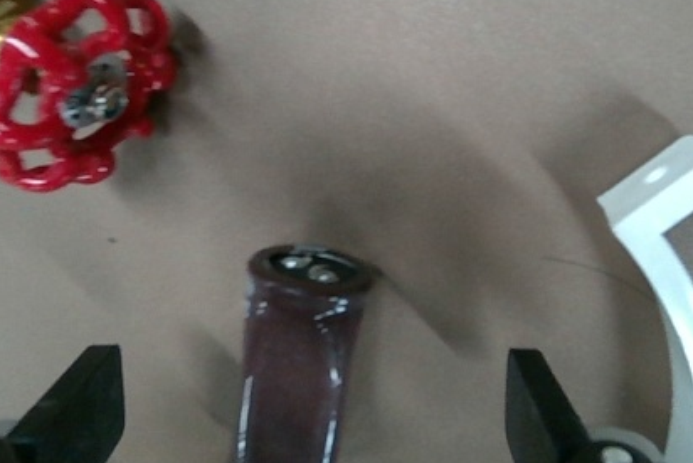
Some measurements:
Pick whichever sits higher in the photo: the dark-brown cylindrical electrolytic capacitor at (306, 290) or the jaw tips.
the dark-brown cylindrical electrolytic capacitor at (306, 290)
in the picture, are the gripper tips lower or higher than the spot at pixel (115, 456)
higher
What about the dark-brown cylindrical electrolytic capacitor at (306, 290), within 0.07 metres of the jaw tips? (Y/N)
Y
